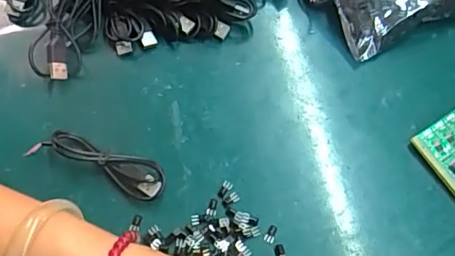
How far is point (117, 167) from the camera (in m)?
0.350
